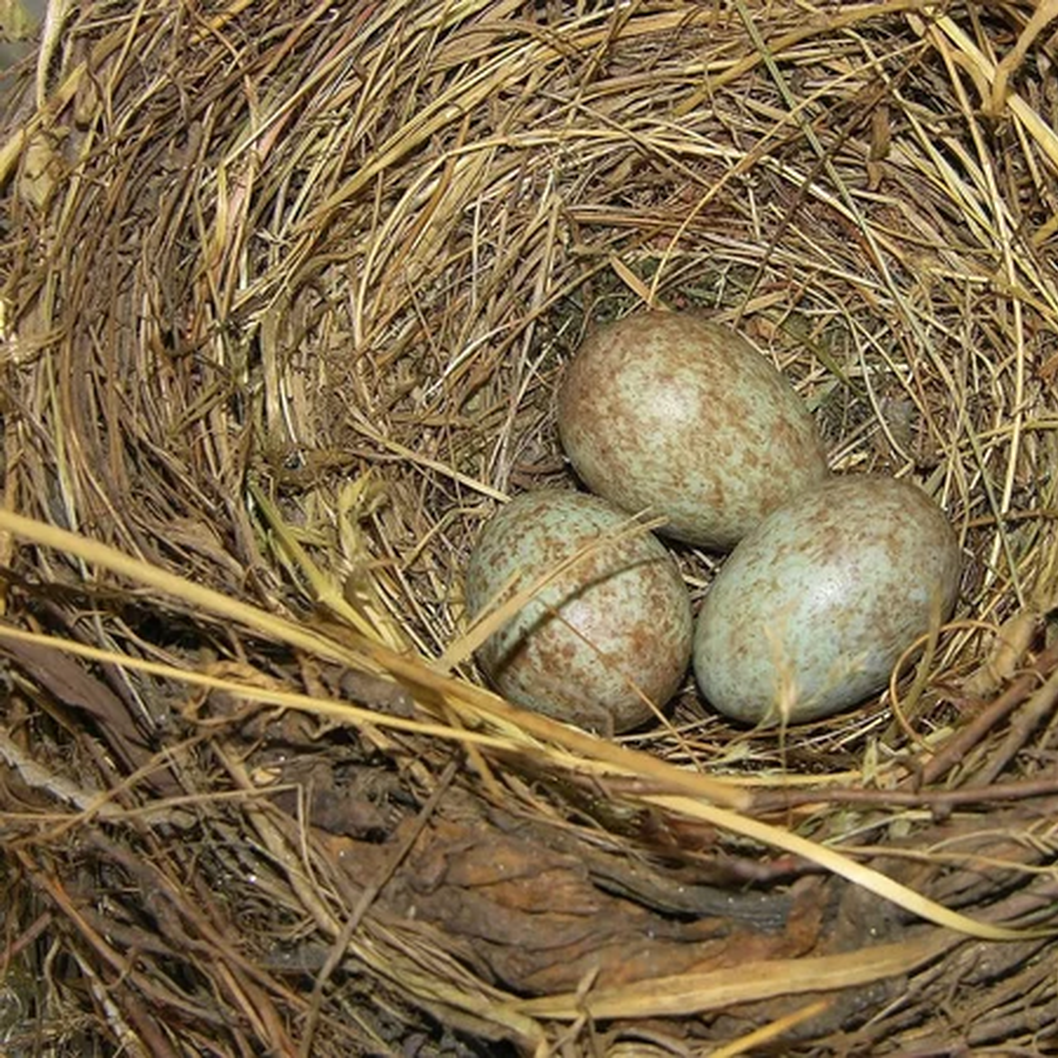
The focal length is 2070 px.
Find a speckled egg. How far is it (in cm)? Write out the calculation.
Pixel: (687, 426)
Edges: (570, 365), (807, 487)
Size in the image = sqrt((807 - 570)^2 + (487 - 365)^2) = 267 px
Real size ≈ 2.7 cm
Depth = focal length * real size / size in the image = 2070 * 2.7 / 267 = 20.9 cm
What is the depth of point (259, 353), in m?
0.215
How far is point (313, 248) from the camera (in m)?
0.213
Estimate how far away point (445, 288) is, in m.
0.220
